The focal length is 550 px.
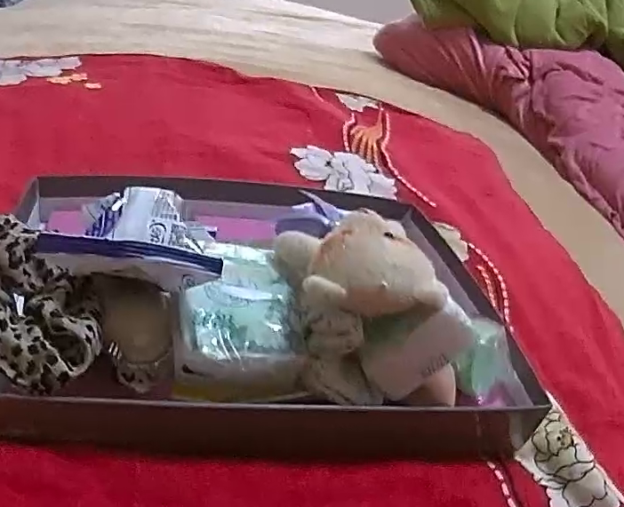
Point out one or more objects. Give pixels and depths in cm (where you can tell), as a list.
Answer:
- leopard-print scrunchie (13, 318): 20.2 cm
- red blanket (156, 100): 57.5 cm
- shallow dark box (244, 424): 22.5 cm
- green cloth (556, 11)
- beige plush animal (378, 296): 22.5 cm

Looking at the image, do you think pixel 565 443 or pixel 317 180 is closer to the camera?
pixel 565 443

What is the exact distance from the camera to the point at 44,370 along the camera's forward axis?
7.58 inches

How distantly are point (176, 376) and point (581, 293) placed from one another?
0.42 metres

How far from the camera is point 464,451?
276 mm

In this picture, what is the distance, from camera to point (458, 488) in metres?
0.26

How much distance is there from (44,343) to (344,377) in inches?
5.23

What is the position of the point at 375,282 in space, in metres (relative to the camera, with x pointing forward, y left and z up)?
(0.225, -0.026, -0.011)

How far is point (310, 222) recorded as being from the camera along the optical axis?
0.914ft

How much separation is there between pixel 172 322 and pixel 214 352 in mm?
29

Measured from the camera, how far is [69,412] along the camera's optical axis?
20.0 cm

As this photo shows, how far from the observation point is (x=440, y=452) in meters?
0.27

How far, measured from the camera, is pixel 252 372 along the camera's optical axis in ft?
0.74

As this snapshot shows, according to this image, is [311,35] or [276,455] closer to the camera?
[276,455]

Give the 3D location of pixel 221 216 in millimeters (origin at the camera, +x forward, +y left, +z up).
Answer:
(419, 68, 29)

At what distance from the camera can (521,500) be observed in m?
0.26

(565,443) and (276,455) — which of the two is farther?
(565,443)

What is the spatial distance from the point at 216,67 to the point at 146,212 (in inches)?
19.71
